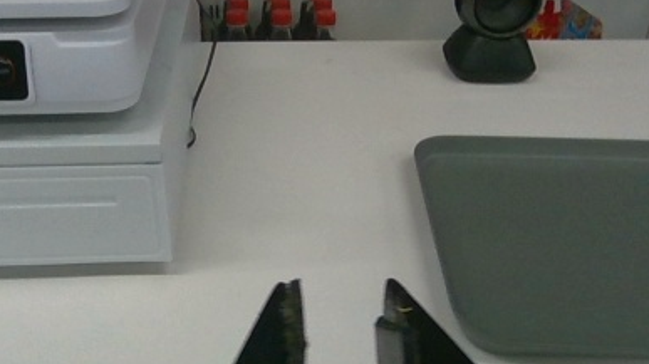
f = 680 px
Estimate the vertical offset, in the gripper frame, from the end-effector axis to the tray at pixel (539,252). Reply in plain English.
For the arm to point straight at the tray at pixel (539,252), its up/down shift in the tool frame is 24.1 centimeters down.
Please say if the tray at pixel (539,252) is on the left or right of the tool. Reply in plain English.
Aligning the TCP with the tray at pixel (539,252) requires a shift to the right.
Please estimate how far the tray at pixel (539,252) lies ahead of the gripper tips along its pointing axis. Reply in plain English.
Ignoring sideways offset, the tray at pixel (539,252) is ahead of the fingertips along the approach axis by 30.6 centimeters.
